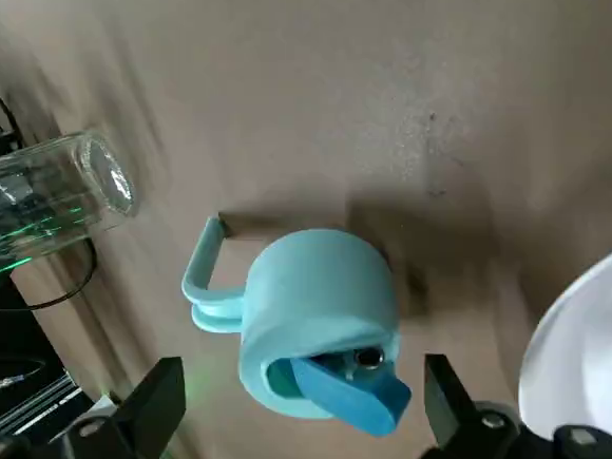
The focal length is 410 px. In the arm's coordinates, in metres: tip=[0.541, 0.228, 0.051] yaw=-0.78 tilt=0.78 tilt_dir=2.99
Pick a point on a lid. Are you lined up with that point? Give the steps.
Lid: at (317, 319)
Going straight down, the gripper lands at: (307, 359)
Error right in the picture ≈ 0.008 m
Error up in the picture ≈ 0.028 m
Picture right, in the arm's axes = (cos(yaw), sin(yaw)) = (cos(-0.78), sin(-0.78)) = (0.711, -0.703)
Picture up, in the arm's axes = (-sin(yaw), cos(yaw)) = (0.703, 0.711)
Move = error right × picture right + error up × picture up = 0.008 × (0.711, -0.703) + 0.028 × (0.703, 0.711) = (0.025, 0.014) m
New position = tip + move = (0.541, 0.228) + (0.025, 0.014) = (0.566, 0.242) m
Length of the move = √(0.025² + 0.014²) = 0.029 m
Lined up (within 0.02 m)? 0.029 ≥ 0.02, so no
